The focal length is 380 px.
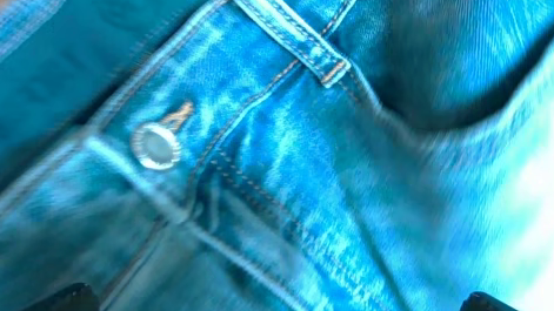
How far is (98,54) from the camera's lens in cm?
13.9

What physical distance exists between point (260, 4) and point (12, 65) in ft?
0.30

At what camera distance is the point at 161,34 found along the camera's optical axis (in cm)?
14.6

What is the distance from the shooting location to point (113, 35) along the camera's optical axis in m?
0.14

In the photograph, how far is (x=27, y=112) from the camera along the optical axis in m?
0.13

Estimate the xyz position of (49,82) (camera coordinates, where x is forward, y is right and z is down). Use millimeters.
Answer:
(135, -79, -25)

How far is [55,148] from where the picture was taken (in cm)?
13.4

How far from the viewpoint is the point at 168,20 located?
14.7 centimetres

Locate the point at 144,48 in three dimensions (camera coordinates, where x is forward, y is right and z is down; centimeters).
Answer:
(14.4, -5.0, -4.0)

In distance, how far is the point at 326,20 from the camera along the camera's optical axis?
168mm

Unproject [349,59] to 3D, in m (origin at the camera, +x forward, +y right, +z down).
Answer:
(0.172, 0.032, -0.043)

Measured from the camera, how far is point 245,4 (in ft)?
0.51

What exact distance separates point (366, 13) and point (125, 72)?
107 mm

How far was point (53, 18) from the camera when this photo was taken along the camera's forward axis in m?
0.14
